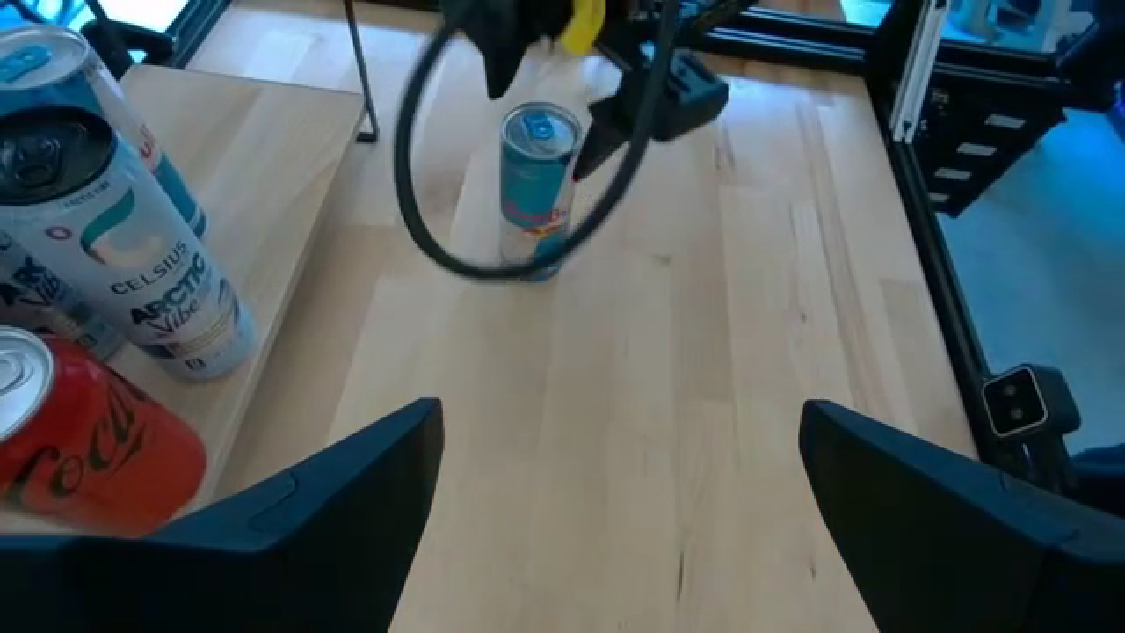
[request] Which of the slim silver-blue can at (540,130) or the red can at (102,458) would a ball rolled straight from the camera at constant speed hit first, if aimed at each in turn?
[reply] The red can
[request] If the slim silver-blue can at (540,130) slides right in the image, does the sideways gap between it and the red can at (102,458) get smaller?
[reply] No
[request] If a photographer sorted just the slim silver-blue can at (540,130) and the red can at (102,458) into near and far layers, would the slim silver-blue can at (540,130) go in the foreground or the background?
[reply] The background
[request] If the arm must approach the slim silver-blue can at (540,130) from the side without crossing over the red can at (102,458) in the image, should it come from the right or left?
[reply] Right
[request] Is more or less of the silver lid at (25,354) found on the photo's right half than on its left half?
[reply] Less
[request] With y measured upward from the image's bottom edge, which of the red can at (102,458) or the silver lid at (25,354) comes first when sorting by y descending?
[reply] The silver lid
